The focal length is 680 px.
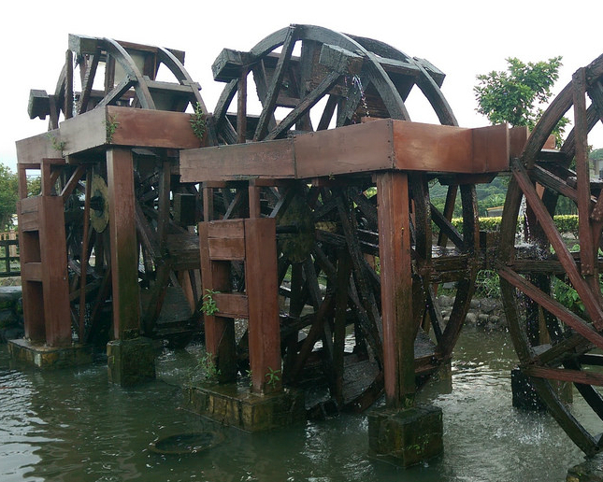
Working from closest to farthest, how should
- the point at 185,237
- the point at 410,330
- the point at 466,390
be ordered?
the point at 410,330, the point at 466,390, the point at 185,237

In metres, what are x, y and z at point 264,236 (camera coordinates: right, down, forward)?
(-0.36, -0.04, 6.59)

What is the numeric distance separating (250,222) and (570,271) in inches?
115

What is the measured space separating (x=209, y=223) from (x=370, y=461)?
2.95 m

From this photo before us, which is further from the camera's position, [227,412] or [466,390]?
[466,390]

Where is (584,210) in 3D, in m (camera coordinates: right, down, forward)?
(2.13, -0.23, 5.10)

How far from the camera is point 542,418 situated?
665 cm

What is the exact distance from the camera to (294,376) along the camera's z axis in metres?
7.57

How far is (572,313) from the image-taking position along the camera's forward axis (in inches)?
212

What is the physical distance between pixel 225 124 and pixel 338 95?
1994mm

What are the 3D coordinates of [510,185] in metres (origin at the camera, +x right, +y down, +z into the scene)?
(1.81, -0.48, 5.86)

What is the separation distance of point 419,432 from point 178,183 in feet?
21.5

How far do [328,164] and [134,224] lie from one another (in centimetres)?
363

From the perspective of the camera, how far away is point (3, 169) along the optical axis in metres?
32.2

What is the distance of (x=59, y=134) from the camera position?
31.7 feet

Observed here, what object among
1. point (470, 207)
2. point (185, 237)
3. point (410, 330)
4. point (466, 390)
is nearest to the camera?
point (410, 330)

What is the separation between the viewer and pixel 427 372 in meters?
6.58

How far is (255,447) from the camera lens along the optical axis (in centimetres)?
615

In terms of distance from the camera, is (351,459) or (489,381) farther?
(489,381)

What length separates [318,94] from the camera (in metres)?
6.86

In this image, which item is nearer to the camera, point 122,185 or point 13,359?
point 122,185

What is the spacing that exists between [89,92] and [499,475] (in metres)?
7.93

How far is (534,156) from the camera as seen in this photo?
5684 mm
